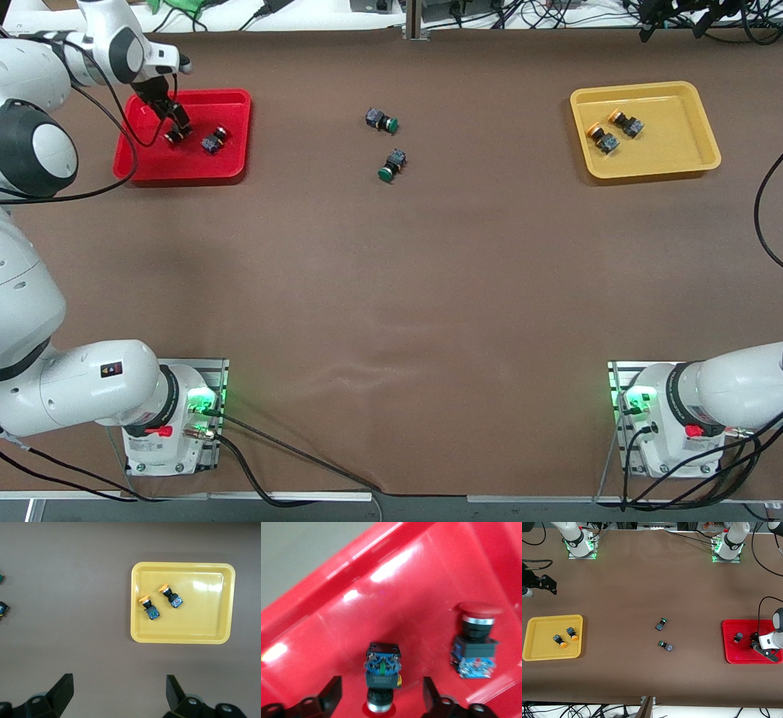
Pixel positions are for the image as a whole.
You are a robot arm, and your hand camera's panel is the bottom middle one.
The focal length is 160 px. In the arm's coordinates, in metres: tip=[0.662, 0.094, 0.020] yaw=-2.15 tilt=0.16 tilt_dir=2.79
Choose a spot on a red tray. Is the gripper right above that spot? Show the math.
Red tray: at (424, 583)
Where the gripper would land: (382, 681)
Gap right in the picture ≈ 0.047 m
Gap up in the picture ≈ 0.099 m
Picture right, in the arm's axes = (cos(yaw), sin(yaw)) = (cos(-2.15), sin(-2.15)) = (-0.547, -0.837)
Picture up, in the arm's axes = (-sin(yaw), cos(yaw)) = (0.837, -0.547)
Move = gap right * picture right + gap up * picture up = 0.047 * (-0.547, -0.837) + 0.099 * (0.837, -0.547) = (0.057, -0.093) m
Target = tip + move = (0.662, 0.094) + (0.057, -0.093) = (0.719, 0.001) m
Distance to move = sqrt(0.057^2 + (-0.093)^2) = 0.109 m
Lined up (within 0.02 m)? 0.109 >= 0.02, so no
